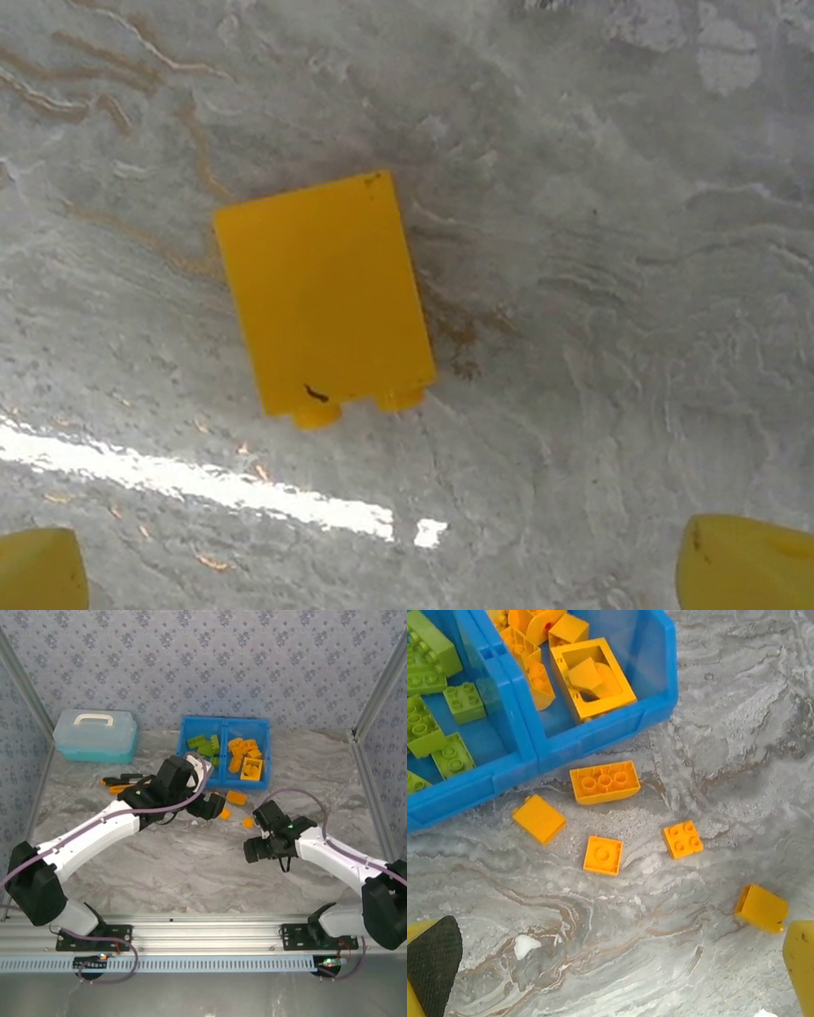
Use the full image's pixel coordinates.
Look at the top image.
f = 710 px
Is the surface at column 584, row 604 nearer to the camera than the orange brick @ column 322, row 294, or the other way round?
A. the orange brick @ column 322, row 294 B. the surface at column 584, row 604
A. the orange brick @ column 322, row 294
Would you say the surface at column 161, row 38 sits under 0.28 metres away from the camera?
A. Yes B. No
A. Yes
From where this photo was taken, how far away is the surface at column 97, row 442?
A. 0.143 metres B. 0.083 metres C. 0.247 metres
A. 0.143 metres
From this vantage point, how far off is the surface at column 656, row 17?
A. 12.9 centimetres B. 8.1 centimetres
A. 12.9 centimetres
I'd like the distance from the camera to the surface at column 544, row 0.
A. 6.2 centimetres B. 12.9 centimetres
B. 12.9 centimetres
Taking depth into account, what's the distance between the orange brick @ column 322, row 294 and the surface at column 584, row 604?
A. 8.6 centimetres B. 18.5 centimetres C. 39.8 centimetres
A. 8.6 centimetres
